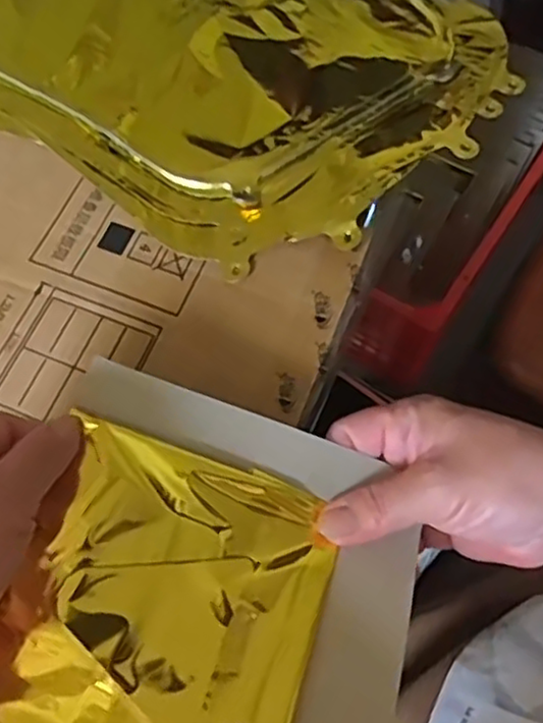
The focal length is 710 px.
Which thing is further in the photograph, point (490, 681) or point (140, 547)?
point (490, 681)

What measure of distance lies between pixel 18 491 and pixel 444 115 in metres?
0.324

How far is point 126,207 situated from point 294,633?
245mm

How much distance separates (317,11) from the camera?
18.22 inches

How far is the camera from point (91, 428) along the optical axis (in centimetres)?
29.8

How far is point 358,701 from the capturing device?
292mm

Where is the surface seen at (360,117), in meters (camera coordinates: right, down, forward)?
(0.053, -0.147, 0.422)

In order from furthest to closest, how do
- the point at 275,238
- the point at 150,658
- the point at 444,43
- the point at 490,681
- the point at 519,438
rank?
the point at 444,43, the point at 275,238, the point at 490,681, the point at 519,438, the point at 150,658

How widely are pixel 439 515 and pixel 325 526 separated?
48 mm

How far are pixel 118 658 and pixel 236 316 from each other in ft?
0.584

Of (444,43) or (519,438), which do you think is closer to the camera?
(519,438)

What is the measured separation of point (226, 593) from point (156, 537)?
3.7 cm

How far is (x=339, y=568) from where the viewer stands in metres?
0.305

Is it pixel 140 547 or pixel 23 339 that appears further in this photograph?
pixel 23 339

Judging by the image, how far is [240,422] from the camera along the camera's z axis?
321 mm

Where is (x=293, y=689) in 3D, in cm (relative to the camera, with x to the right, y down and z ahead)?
(0.8, 12.9, 28.1)

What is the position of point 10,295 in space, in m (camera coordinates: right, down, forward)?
(-0.141, -0.036, 0.373)

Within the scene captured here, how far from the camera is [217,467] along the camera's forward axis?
307 millimetres

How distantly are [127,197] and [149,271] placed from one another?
0.051 metres

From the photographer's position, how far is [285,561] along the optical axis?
0.983 feet

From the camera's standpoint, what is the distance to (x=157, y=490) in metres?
0.298

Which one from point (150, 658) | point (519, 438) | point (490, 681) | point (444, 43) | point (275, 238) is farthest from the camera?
point (444, 43)

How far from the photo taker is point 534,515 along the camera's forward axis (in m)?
0.292
